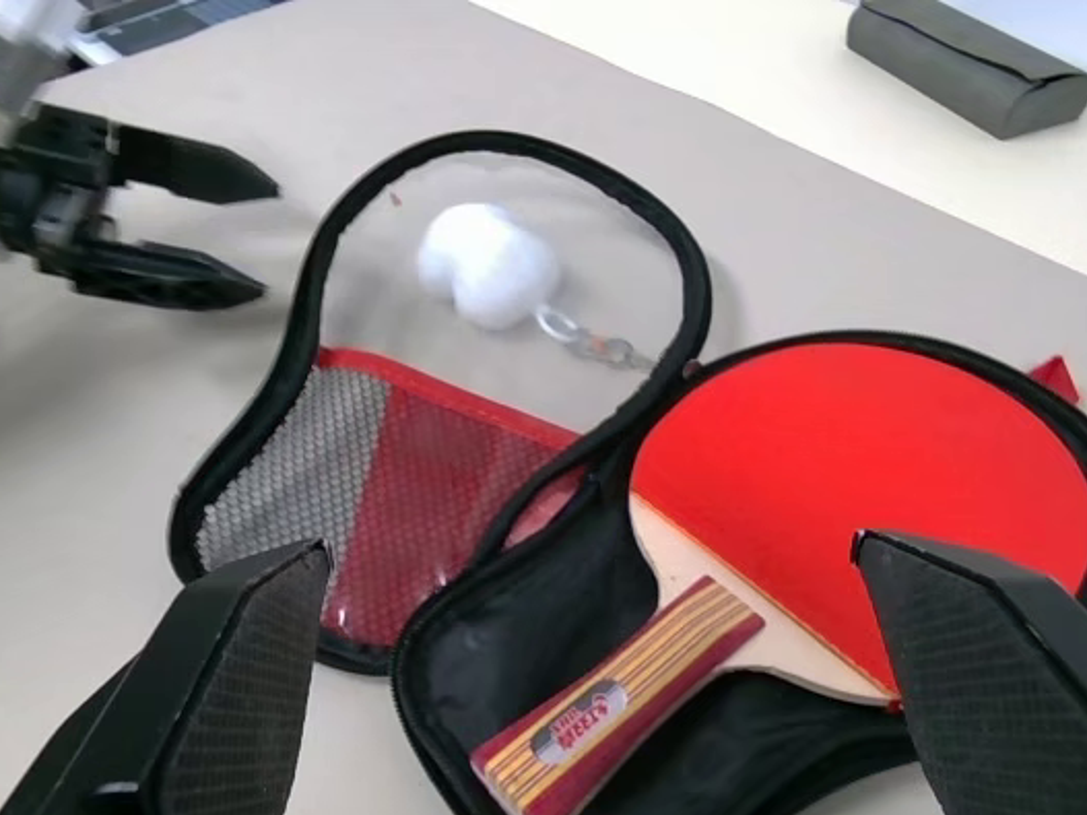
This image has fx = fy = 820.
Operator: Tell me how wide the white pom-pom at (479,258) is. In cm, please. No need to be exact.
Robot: 6 cm
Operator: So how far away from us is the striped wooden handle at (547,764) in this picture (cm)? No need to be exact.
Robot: 23 cm
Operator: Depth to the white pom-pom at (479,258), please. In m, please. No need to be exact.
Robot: 0.36 m
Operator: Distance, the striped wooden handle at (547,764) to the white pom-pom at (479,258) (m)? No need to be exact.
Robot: 0.22 m
